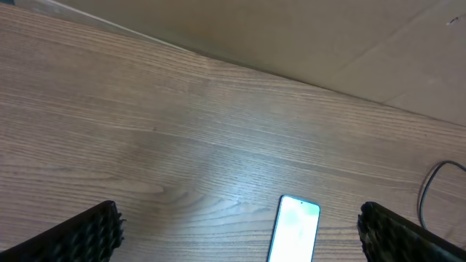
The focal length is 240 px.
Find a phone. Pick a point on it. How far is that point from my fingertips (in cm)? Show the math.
Where the fingertips would meet: pixel (231, 215), depth ≈ 9.5 cm
Phone: pixel (295, 232), depth ≈ 40.7 cm
Forward = object depth - fingertip depth = 40.7 - 9.5 = 31.2 cm
Right of the fingertips ≈ 10.8 cm
Down from the fingertips ≈ 14.1 cm
Distance = √(forward² + right² + down²) = √(31.2² + 10.8² + 14.1²) = 35.9 cm
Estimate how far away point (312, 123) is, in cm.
46.7
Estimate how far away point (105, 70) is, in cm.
41.7
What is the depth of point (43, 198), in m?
0.36
